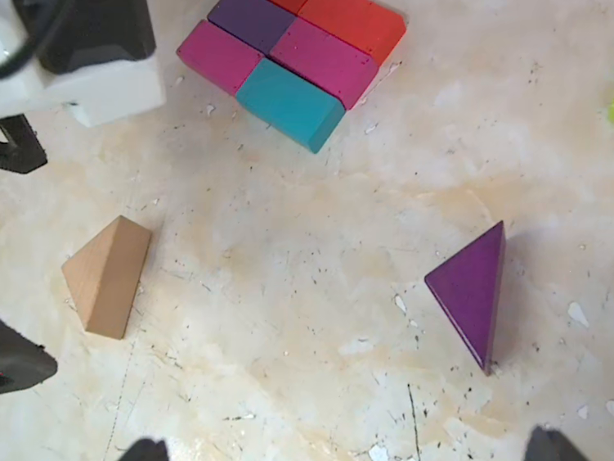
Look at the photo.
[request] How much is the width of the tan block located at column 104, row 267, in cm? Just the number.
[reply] 3.9
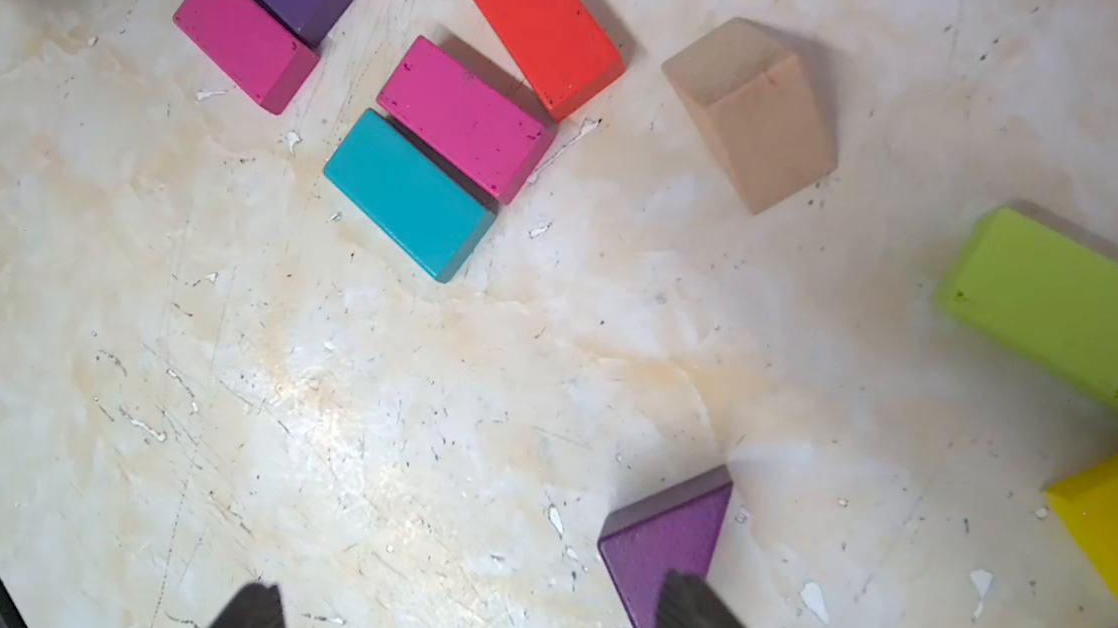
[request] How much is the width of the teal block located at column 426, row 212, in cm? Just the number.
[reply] 2.9
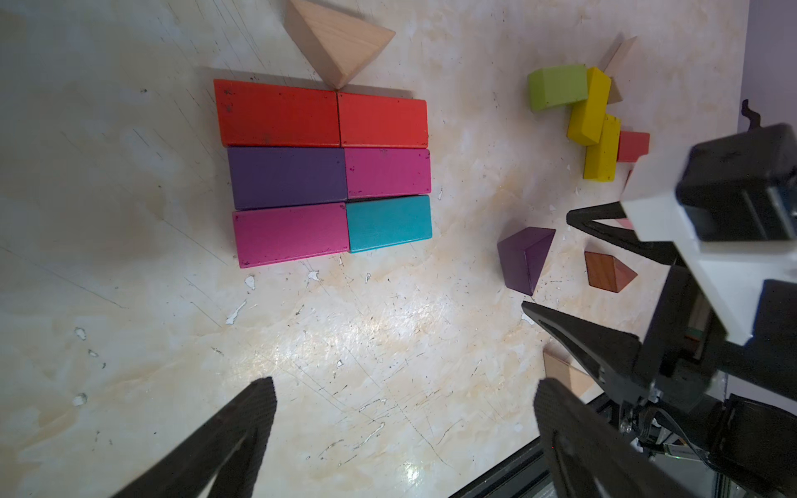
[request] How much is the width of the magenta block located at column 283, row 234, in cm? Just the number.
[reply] 2.8
